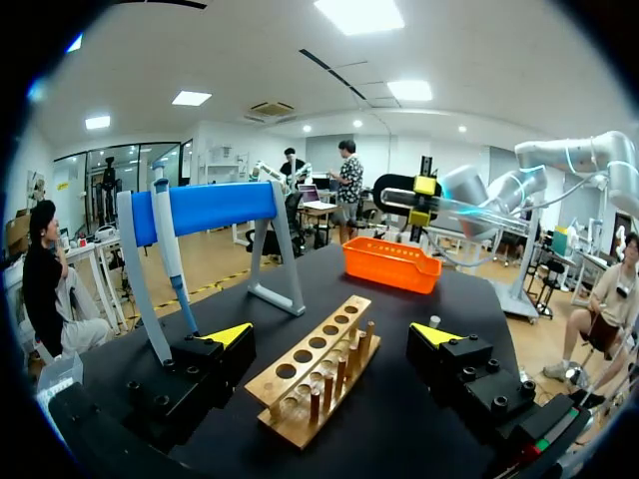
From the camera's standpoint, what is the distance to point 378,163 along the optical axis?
16.010 feet

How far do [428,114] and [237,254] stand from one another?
4017 millimetres

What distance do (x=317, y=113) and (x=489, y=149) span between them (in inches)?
158.65

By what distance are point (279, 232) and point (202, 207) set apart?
0.166 meters

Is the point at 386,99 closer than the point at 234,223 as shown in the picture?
No

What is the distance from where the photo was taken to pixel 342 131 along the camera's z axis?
4.884m

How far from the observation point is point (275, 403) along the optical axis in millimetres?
155

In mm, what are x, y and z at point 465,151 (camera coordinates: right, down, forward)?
(3131, -2285, 3781)

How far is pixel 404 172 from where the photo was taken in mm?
4628

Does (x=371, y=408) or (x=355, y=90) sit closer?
(x=371, y=408)

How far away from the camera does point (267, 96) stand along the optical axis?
112.21 inches

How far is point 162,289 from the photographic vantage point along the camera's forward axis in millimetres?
1707

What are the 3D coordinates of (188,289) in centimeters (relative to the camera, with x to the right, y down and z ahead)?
(-145.9, 41.2, 180.0)

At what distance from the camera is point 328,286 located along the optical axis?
0.563 metres

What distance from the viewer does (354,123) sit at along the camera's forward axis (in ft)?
13.803

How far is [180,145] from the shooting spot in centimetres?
405.3

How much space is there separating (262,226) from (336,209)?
79.06 inches

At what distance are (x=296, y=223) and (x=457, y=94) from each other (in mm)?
2972

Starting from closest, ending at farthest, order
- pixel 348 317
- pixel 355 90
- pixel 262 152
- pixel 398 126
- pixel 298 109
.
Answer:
pixel 348 317 → pixel 355 90 → pixel 298 109 → pixel 398 126 → pixel 262 152

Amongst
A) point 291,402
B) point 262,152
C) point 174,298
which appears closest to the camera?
point 291,402

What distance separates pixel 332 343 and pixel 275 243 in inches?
62.50

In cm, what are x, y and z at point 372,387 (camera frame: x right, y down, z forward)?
(6.3, 20.3, 26.1)

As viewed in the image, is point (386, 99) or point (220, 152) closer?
point (386, 99)
